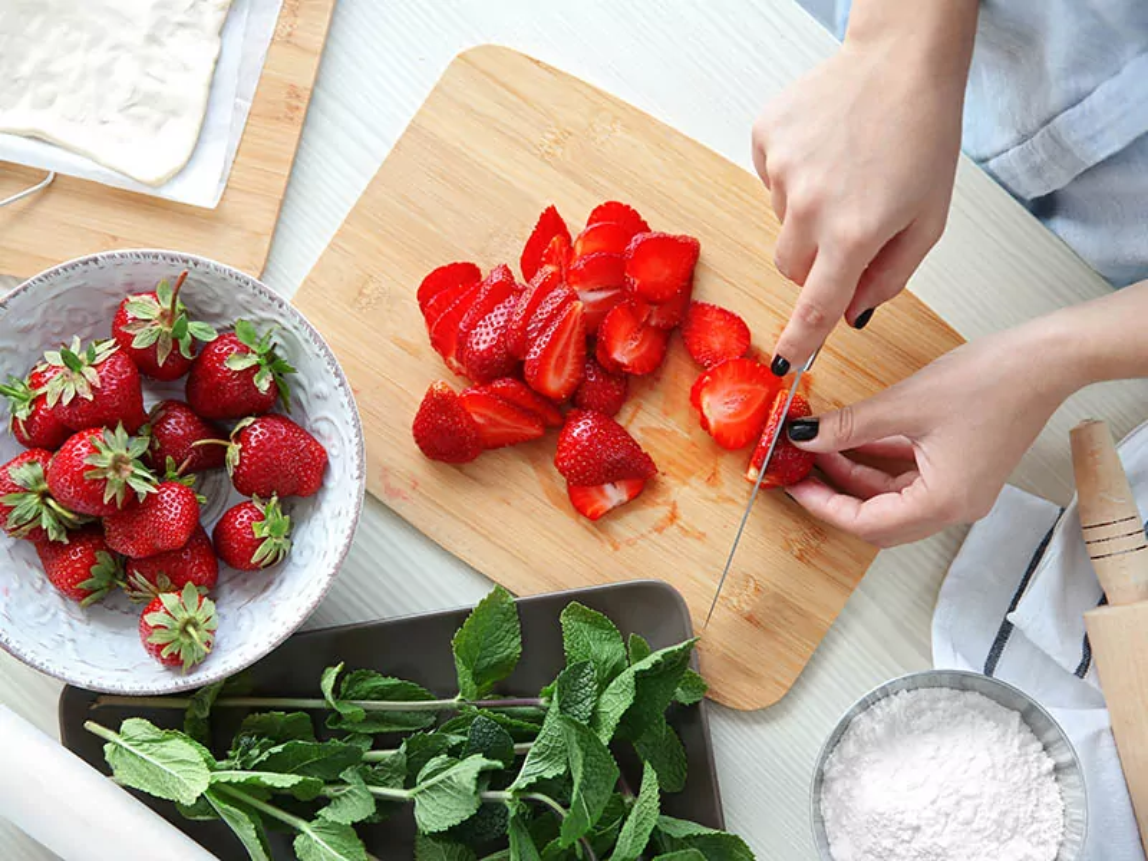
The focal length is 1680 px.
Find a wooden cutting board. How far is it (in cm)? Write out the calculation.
Position in the image: (520, 494)
Edges: (416, 115), (812, 649)
Apparent span = sqrt((812 - 416)^2 + (649 - 115)^2) = 665 px
Physical span ≈ 30.2 cm
Depth = focal length * physical span / apparent span = 1680 * 30.2 / 665 = 76.3 cm
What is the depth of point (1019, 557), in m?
0.763
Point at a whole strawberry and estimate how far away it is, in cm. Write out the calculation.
Position in the image: (101, 472)
Edges: (48, 480), (144, 465)
Apparent span = sqrt((144 - 48)^2 + (480 - 465)^2) = 97 px
Physical span ≈ 3.8 cm
Depth = focal length * physical span / apparent span = 1680 * 3.8 / 97 = 65.8 cm
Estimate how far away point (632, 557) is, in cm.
75.5
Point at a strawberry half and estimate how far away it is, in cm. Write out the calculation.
Position in the image: (785, 449)
Edges: (774, 487), (788, 389)
Apparent span = sqrt((788 - 774)^2 + (487 - 389)^2) = 99 px
Physical span ≈ 4.4 cm
Depth = focal length * physical span / apparent span = 1680 * 4.4 / 99 = 74.7 cm
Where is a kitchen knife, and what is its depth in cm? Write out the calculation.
Position in the image: (759, 480)
Edges: (702, 626), (820, 347)
Apparent span = sqrt((820 - 702)^2 + (626 - 347)^2) = 303 px
Physical span ≈ 13.2 cm
Depth = focal length * physical span / apparent span = 1680 * 13.2 / 303 = 73.2 cm
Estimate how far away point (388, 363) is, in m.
0.764
